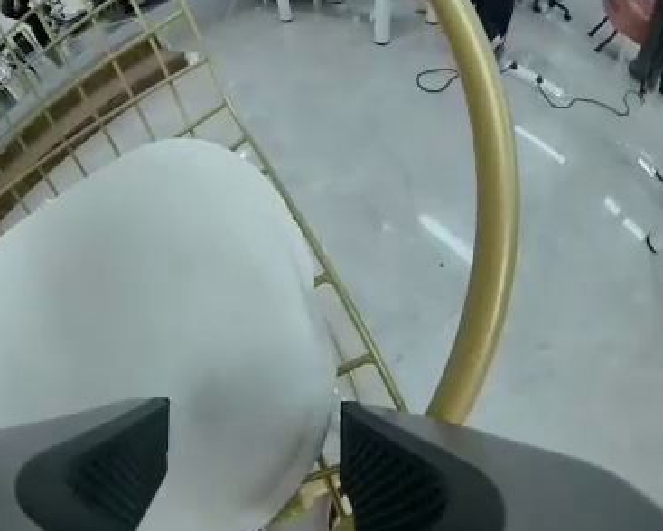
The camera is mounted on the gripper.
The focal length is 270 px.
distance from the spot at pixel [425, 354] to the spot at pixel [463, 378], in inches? 20.4 inches
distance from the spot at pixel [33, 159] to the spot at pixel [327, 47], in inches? 62.1 inches
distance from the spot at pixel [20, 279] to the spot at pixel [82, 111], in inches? 60.6 inches
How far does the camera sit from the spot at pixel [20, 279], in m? 0.125 meters
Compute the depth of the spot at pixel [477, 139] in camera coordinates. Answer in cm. 8.9 centimeters
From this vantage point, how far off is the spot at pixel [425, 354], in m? 0.558 meters
